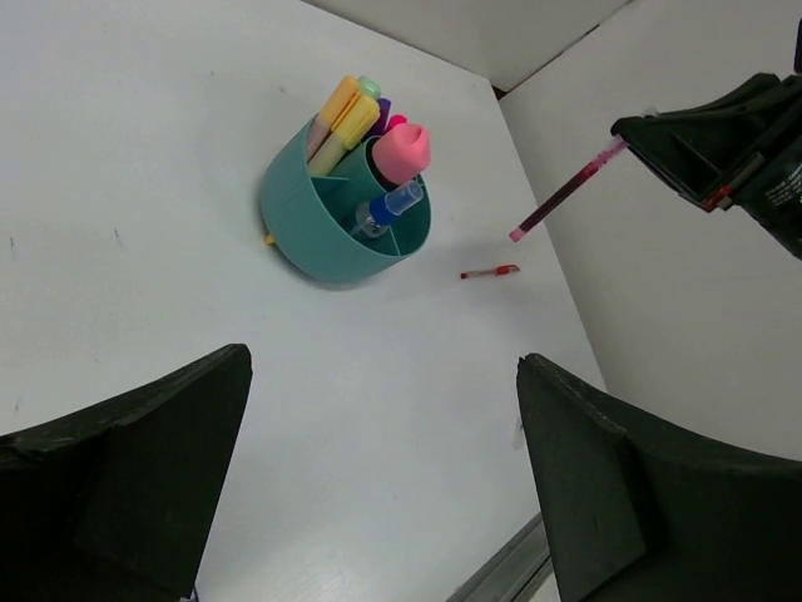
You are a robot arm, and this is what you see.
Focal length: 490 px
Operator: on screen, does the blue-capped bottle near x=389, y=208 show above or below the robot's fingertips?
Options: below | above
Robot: above
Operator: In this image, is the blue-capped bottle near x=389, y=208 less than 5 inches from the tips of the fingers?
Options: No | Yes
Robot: No
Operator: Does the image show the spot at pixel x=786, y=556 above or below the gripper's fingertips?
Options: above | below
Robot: below
